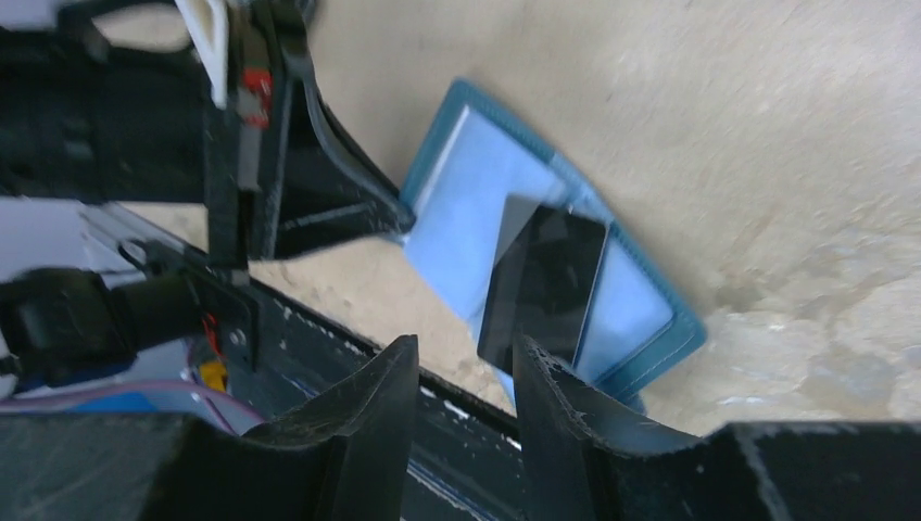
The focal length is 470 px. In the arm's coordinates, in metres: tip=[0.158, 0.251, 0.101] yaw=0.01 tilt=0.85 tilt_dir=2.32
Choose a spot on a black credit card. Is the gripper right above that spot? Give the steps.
Black credit card: pixel (551, 241)
Where the gripper would land: (567, 297)
Gap right in the image ≈ -0.009 m
Gap up in the image ≈ 0.024 m
Image right, in the arm's axes = (cos(yaw), sin(yaw)) = (cos(0.01), sin(0.01)) = (1.000, 0.010)
Image up, in the arm's axes = (-sin(yaw), cos(yaw)) = (-0.010, 1.000)
Move = gap right * image right + gap up * image up = -0.009 * (1.000, 0.010) + 0.024 * (-0.010, 1.000) = (-0.009, 0.024) m
New position = tip + move = (0.158, 0.251) + (-0.009, 0.024) = (0.149, 0.275) m
Distance to move = sqrt((-0.009)^2 + 0.024^2) = 0.026 m
Lined up (within 0.02 m)? 0.026 >= 0.02, so no
